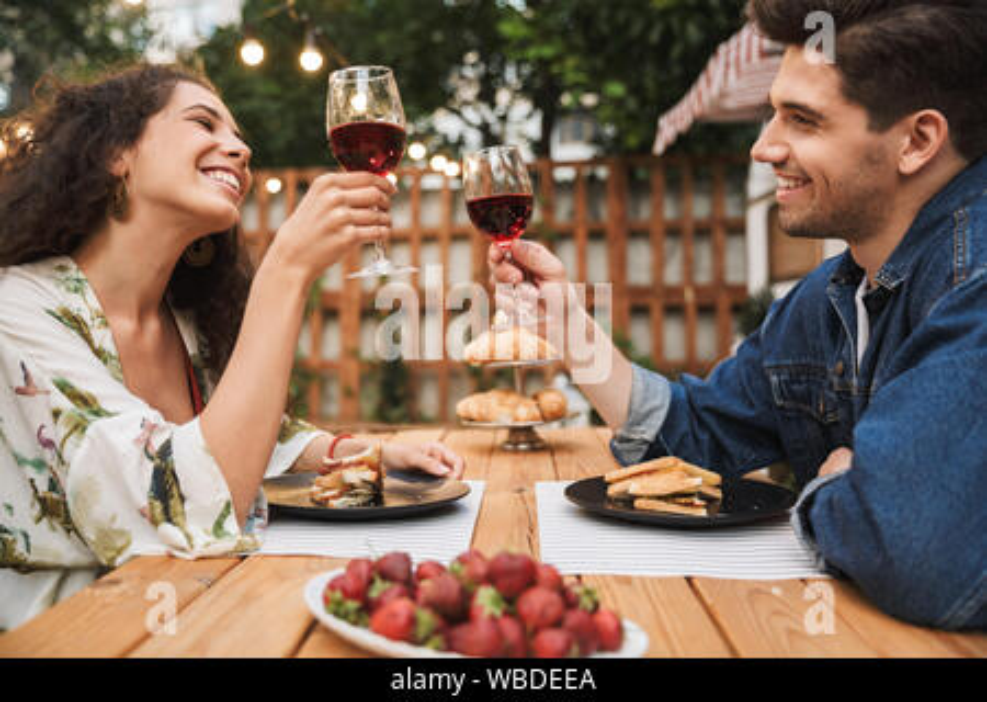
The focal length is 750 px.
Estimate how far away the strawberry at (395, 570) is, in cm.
73.8
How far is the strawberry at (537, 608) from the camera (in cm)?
65.3
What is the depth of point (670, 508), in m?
1.201
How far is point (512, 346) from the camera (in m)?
2.293
